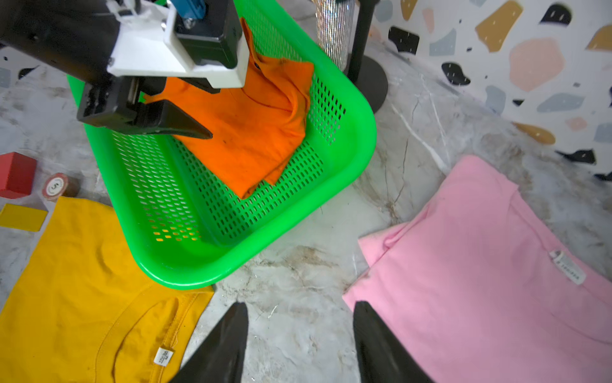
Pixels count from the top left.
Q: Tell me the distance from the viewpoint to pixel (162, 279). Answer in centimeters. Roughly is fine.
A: 19 centimeters.
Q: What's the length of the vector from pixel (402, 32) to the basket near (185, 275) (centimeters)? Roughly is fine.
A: 45 centimeters.
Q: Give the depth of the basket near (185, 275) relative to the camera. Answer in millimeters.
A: 187 millimeters.
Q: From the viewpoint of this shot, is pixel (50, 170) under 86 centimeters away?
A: Yes.
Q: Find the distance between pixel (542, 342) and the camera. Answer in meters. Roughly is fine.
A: 0.23 meters.
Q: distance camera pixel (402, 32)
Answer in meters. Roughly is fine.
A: 0.36 meters.
